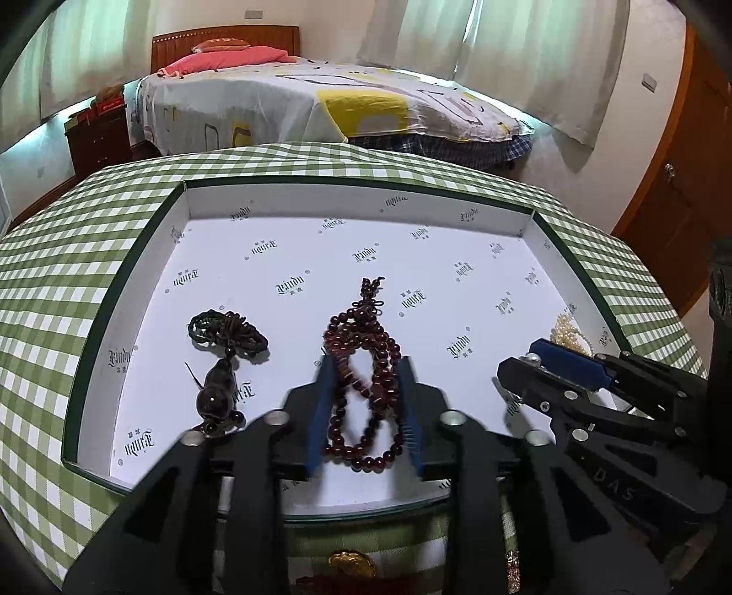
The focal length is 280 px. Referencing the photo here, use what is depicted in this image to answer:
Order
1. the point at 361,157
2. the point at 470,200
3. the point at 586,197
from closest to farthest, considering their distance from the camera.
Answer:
the point at 470,200 < the point at 361,157 < the point at 586,197

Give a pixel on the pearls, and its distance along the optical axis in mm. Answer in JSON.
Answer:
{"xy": [570, 332], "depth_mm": 162}

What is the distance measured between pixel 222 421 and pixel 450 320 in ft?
0.46

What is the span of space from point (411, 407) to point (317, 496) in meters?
0.06

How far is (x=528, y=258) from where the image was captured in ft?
0.79

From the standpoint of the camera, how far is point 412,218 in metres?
0.23

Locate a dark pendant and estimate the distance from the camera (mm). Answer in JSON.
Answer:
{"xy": [217, 389], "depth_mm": 106}

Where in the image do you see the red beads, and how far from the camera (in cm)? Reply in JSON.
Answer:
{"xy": [362, 389], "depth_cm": 13.0}

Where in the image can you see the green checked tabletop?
(51, 284)

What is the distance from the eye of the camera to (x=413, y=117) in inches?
19.19

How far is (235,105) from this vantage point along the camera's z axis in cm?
45.1

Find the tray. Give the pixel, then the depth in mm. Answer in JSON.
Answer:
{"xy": [357, 202], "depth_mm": 218}

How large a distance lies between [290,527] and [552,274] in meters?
0.27

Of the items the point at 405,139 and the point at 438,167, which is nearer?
the point at 438,167

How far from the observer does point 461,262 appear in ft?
0.70

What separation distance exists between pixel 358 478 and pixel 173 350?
11.3 cm

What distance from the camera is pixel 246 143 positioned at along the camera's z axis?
48.3 centimetres

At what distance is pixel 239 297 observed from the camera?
0.15 metres

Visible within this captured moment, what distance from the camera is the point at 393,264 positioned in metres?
0.20

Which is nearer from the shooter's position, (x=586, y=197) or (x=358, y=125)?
(x=358, y=125)

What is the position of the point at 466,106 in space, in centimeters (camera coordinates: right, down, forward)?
(39.1, -73.7, 87.1)

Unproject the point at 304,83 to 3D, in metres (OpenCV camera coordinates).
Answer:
(-0.119, -0.405, 0.417)
